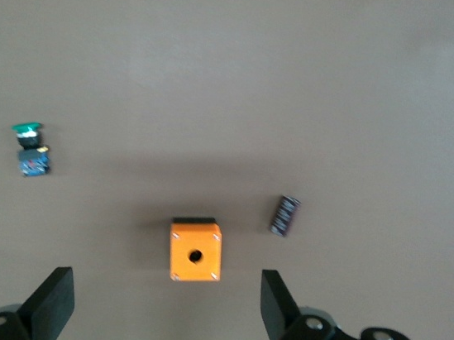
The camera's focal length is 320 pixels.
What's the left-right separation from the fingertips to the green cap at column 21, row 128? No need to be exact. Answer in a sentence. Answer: It's 236 millimetres left.
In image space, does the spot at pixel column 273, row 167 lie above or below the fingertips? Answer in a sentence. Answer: The spot at pixel column 273, row 167 appears above the fingertips in the picture.
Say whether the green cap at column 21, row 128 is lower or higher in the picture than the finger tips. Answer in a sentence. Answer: In the picture, the green cap at column 21, row 128 appears higher than the finger tips.
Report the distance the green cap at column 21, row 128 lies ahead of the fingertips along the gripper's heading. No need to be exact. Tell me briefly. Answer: Roughly 315 millimetres ahead of the tips.
